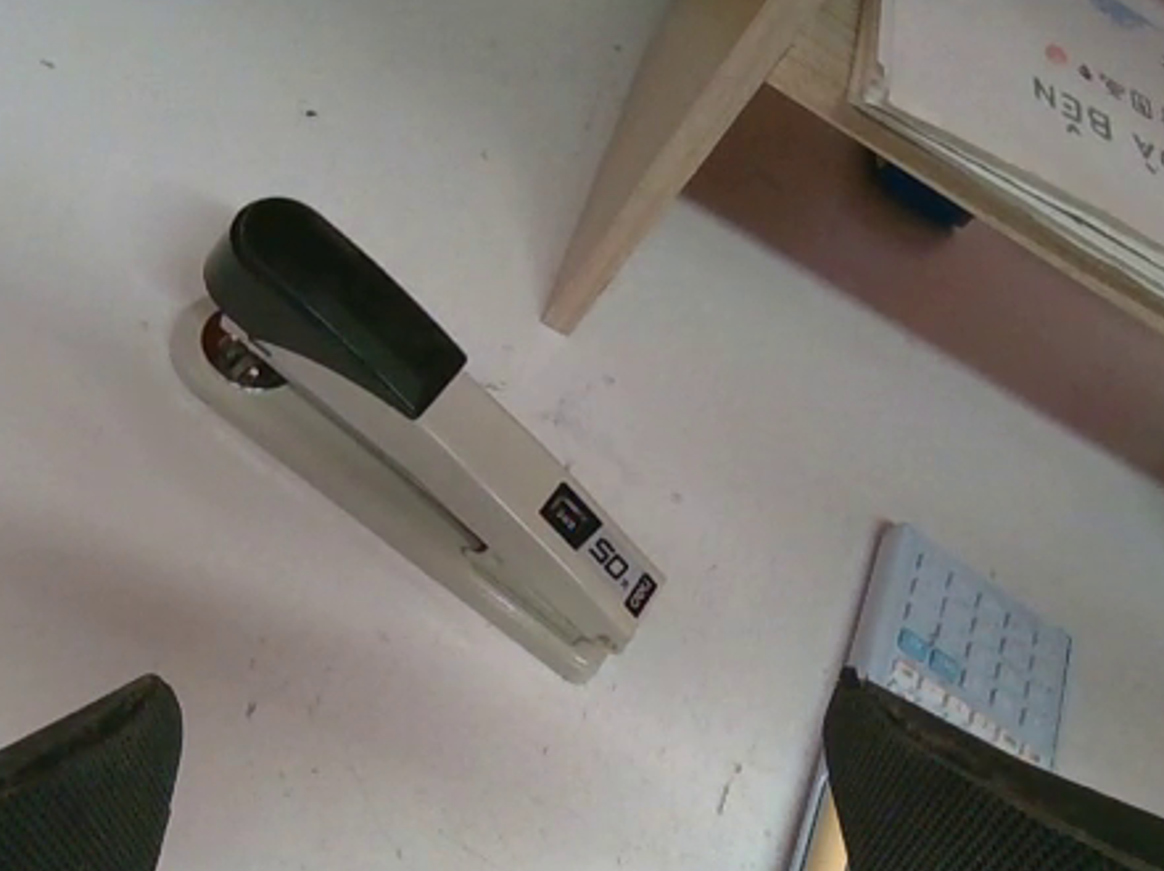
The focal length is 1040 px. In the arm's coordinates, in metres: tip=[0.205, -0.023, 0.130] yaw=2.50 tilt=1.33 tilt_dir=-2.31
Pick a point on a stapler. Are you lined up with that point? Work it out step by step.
Stapler: at (304, 344)
Spot straight below the gripper: (308, 843)
Error right in the picture ≈ -0.021 m
Error up in the picture ≈ 0.109 m
Picture right, in the arm's axes = (cos(yaw), sin(yaw)) = (cos(2.50), sin(2.50)) = (-0.801, 0.598)
Picture up, in the arm's axes = (-sin(yaw), cos(yaw)) = (-0.598, -0.801)
Move = error right · picture right + error up · picture up = -0.021 · (-0.801, 0.598) + 0.109 · (-0.598, -0.801) = (-0.048, -0.100) m
Target = tip + move = (0.205, -0.023) + (-0.048, -0.100) = (0.157, -0.123) m
Length of the move = √((-0.048)² + (-0.100)²) = 0.111 m
Lined up (within 0.02 m)? 0.111 ≥ 0.02, so no
